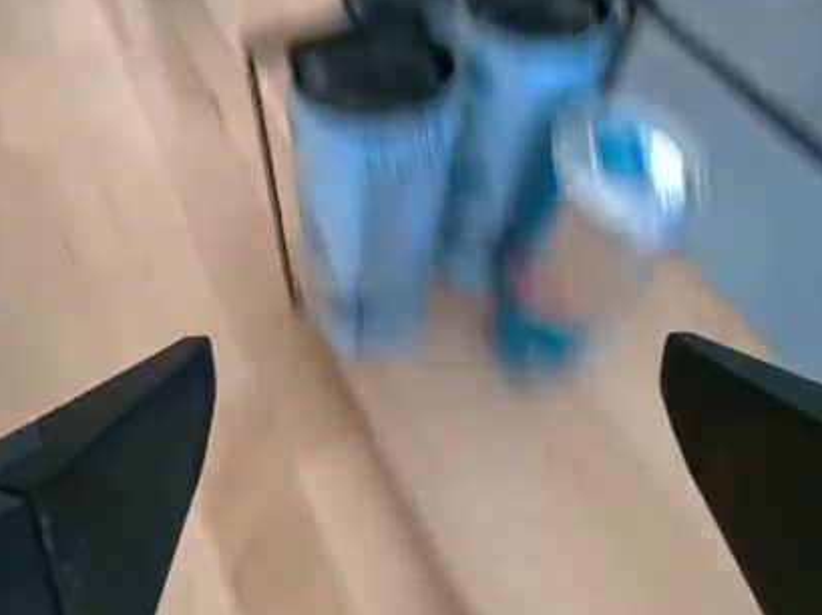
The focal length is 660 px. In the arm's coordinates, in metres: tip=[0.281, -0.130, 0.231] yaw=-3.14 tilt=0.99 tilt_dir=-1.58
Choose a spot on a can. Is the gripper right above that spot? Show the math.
Can: at (533, 29)
Spot straight below the gripper: (391, 602)
Offset right in the picture ≈ 0.043 m
Offset up in the picture ≈ 0.145 m
Picture right, in the arm's axes = (cos(yaw), sin(yaw)) = (cos(-3.14), sin(-3.14)) = (-1.000, -0.002)
Picture up, in the arm's axes = (-sin(yaw), cos(yaw)) = (0.002, -1.000)
Move = offset right × picture right + offset up × picture up = 0.043 × (-1.000, -0.002) + 0.145 × (0.002, -1.000) = (-0.043, -0.145) m
New position = tip + move = (0.281, -0.130) + (-0.043, -0.145) = (0.238, -0.275) m
Distance to move = √((-0.043)² + (-0.145)²) = 0.151 m
Lined up (within 0.02 m)? 0.151 ≥ 0.02, so no
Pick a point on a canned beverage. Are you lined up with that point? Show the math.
Canned beverage: at (372, 99)
Spot straight below the gripper: (391, 602)
Offset right in the picture ≈ -0.012 m
Offset up in the picture ≈ 0.110 m
Picture right, in the arm's axes = (cos(yaw), sin(yaw)) = (cos(-3.14), sin(-3.14)) = (-1.000, -0.002)
Picture up, in the arm's axes = (-sin(yaw), cos(yaw)) = (0.002, -1.000)
Move = offset right × picture right + offset up × picture up = -0.012 × (-1.000, -0.002) + 0.110 × (0.002, -1.000) = (0.012, -0.110) m
New position = tip + move = (0.281, -0.130) + (0.012, -0.110) = (0.293, -0.240) m
Distance to move = √(0.012² + (-0.110)²) = 0.111 m
Lined up (within 0.02 m)? 0.111 ≥ 0.02, so no
